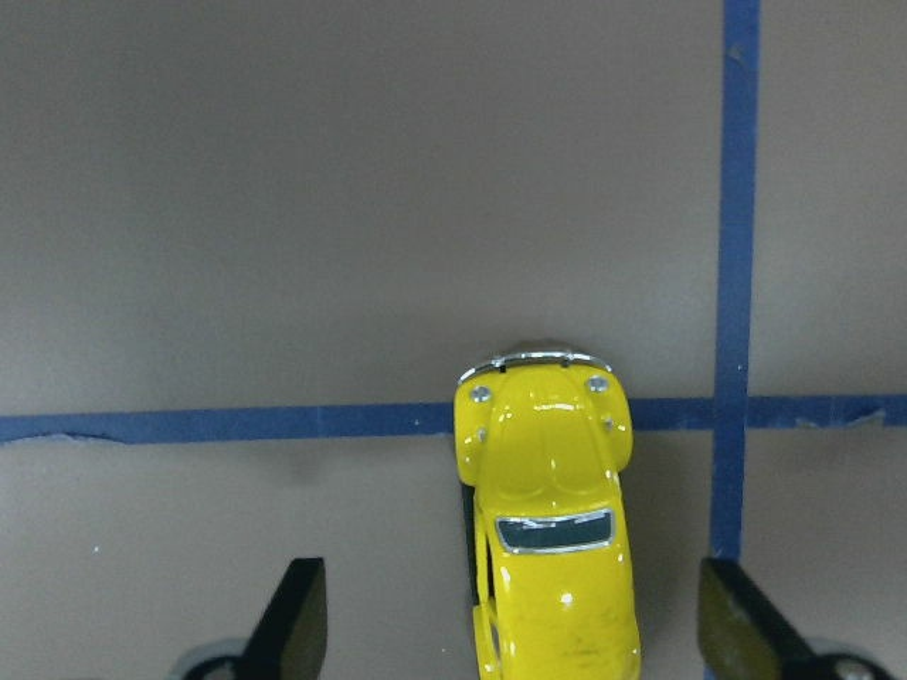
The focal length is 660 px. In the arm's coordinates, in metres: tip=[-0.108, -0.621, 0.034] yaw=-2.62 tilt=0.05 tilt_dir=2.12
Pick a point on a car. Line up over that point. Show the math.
Car: pixel (554, 553)
Going straight down, the gripper lands at: (508, 577)
Gap right in the picture: about 0.012 m
Gap up in the picture: about 0.007 m
Picture right, in the arm's axes = (cos(yaw), sin(yaw)) = (cos(-2.62), sin(-2.62)) = (-0.867, -0.498)
Picture up, in the arm's axes = (-sin(yaw), cos(yaw)) = (0.498, -0.867)
Move = gap right * picture right + gap up * picture up = 0.012 * (-0.867, -0.498) + 0.007 * (0.498, -0.867) = (-0.007, -0.012) m
Goal = tip + move = (-0.108, -0.621) + (-0.007, -0.012) = (-0.115, -0.633) m
Length of the move = sqrt((-0.007)^2 + (-0.012)^2) = 0.014 m
Lined up to begin with (within 0.02 m)? 0.014 < 0.02, so yes
